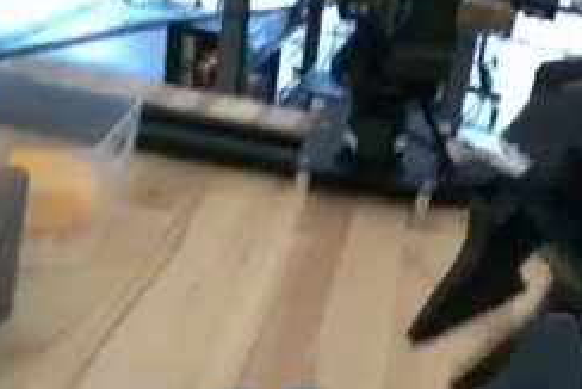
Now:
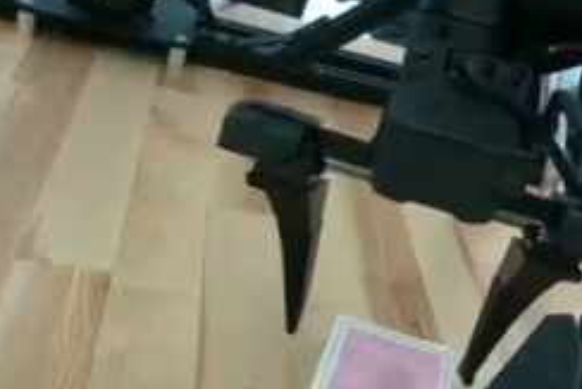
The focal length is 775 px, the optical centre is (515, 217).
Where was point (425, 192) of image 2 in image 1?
moved
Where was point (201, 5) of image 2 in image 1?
[441, 152]
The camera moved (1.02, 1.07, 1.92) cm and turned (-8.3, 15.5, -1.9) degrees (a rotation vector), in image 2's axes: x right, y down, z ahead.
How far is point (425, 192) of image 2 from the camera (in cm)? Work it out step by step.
In image 1: it moved, so can't triangulate
Depth ≈ 29.5 cm
